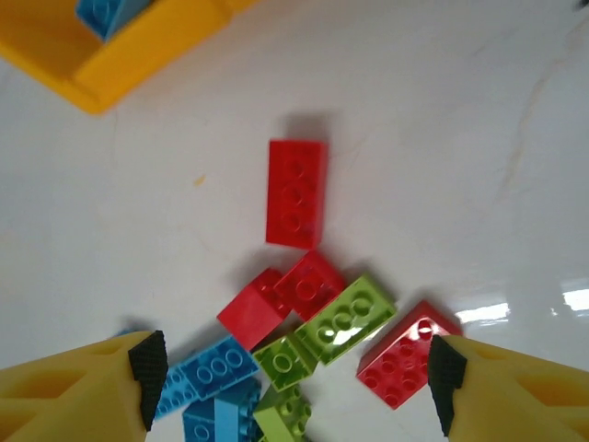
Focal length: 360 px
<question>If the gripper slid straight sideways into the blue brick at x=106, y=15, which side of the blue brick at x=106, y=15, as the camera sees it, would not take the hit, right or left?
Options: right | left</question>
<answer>left</answer>
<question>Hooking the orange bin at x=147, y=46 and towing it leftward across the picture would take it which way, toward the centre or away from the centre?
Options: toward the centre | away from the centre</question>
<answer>away from the centre</answer>
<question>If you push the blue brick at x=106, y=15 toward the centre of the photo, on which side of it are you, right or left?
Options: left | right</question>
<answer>left</answer>
